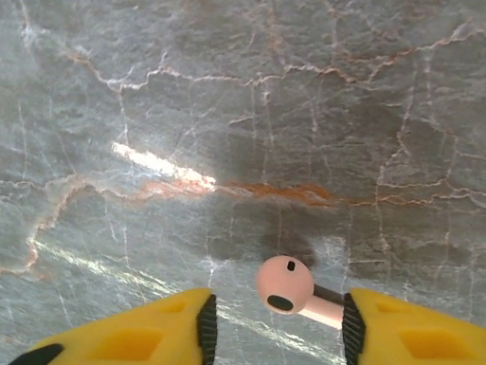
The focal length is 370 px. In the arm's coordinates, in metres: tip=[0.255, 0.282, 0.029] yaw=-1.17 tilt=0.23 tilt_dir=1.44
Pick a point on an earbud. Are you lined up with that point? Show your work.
Earbud: pixel (285, 282)
Going straight down, the gripper lands at: (281, 304)
Offset right in the picture ≈ 0.000 m
Offset up in the picture ≈ 0.005 m
Picture right, in the arm's axes = (cos(yaw), sin(yaw)) = (cos(-1.17), sin(-1.17)) = (0.390, -0.921)
Picture up, in the arm's axes = (-sin(yaw), cos(yaw)) = (0.921, 0.390)
Move = offset right · picture right + offset up · picture up = 0.000 · (0.390, -0.921) + 0.005 · (0.921, 0.390) = (0.005, 0.002) m
New position = tip + move = (0.255, 0.282) + (0.005, 0.002) = (0.260, 0.284) m
Length of the move = √(0.005² + 0.002²) = 0.005 m
Lined up (within 0.02 m)? 0.005 < 0.02, so yes
